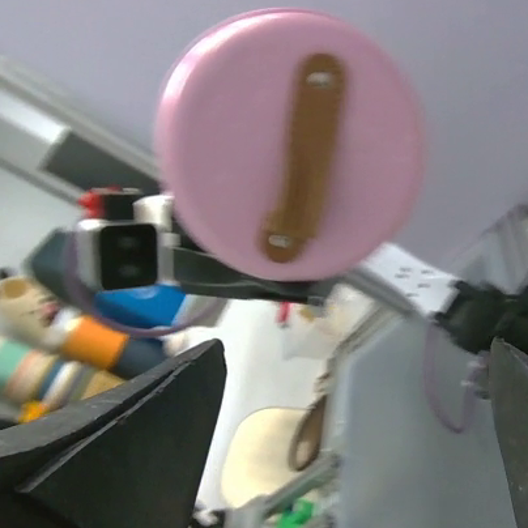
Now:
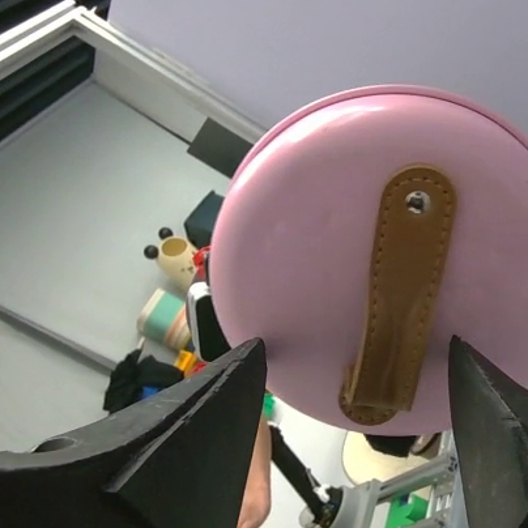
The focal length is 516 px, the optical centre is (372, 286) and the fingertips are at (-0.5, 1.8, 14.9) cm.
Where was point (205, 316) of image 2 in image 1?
[109, 248]
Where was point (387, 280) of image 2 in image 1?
[298, 140]
